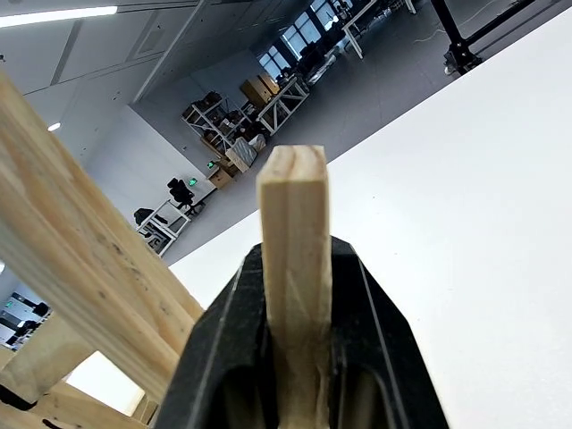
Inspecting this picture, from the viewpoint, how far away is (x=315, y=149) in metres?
0.069

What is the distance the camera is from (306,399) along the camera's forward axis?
0.065 meters

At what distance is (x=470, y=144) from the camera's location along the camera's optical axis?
0.233 metres

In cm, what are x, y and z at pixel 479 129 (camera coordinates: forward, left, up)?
(23.9, -16.1, 8.7)

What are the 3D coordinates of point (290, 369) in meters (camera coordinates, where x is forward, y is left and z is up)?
(0.062, 0.001, -0.032)

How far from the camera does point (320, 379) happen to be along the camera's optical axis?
0.063 m

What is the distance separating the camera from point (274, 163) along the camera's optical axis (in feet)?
0.205

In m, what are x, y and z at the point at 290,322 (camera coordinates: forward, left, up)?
(0.059, 0.001, -0.020)

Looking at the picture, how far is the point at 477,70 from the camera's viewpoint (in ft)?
0.988

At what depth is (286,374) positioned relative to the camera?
0.063m

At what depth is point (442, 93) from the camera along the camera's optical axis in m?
0.320

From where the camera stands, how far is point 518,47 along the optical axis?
10.92 inches
